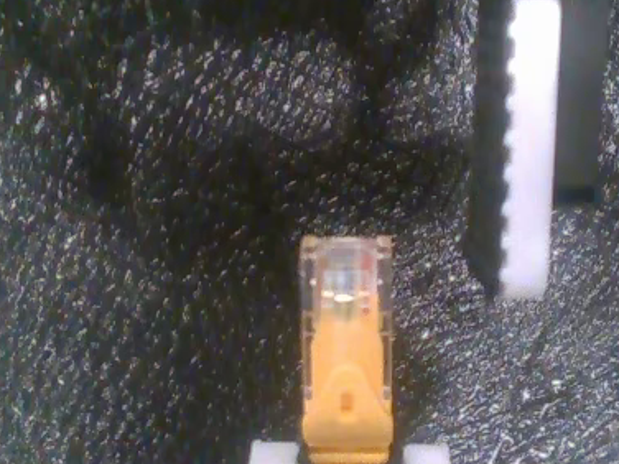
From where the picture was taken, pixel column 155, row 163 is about 400 millimeters away.
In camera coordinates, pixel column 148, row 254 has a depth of 397 millimeters.
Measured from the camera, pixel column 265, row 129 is 397 millimeters away.
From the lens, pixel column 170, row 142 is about 400 millimeters away.
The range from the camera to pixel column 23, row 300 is 401 millimeters.
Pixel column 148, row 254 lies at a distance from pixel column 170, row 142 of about 45 millimeters.
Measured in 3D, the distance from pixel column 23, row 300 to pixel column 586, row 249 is 221 millimeters.
